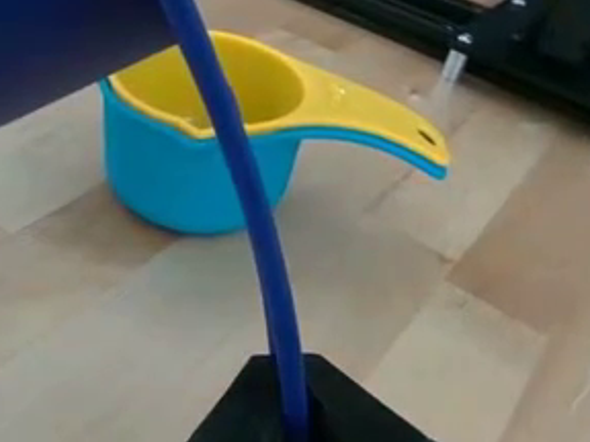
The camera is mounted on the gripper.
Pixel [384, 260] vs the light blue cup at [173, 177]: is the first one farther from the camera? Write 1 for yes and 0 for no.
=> 1
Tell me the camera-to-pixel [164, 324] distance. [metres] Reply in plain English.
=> It's roughly 0.237 m from the lens.
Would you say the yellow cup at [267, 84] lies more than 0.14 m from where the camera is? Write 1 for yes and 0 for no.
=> 1
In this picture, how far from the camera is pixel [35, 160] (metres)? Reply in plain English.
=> Pixel [35, 160] sits about 0.296 m away.
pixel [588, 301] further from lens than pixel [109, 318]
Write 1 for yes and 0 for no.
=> 1
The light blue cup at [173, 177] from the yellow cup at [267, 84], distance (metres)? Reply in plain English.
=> Around 0.068 m, point to point.
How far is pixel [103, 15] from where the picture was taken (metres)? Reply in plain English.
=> The depth is 0.086 m.
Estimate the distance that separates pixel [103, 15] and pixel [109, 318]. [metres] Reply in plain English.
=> 0.164 m
